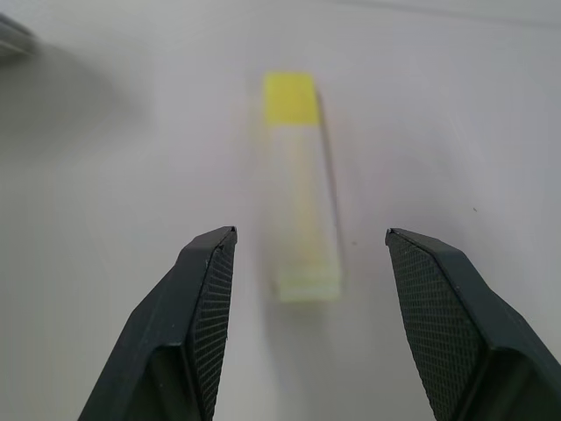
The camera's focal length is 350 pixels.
> How far from the camera would you say the highlighter is in inches? Format: JSON
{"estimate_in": 6.1}
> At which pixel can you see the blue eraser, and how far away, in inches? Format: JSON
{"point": null, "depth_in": null}
> Looking at this photo, is point 339,310 or point 449,309 farther from where the picture was taken? Format: JSON
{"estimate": "point 339,310"}
> What's the distance to point 188,383 from the camera position in inches? Format: JSON
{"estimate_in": 2.4}
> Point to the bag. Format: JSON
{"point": null}
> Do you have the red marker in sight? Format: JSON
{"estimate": false}
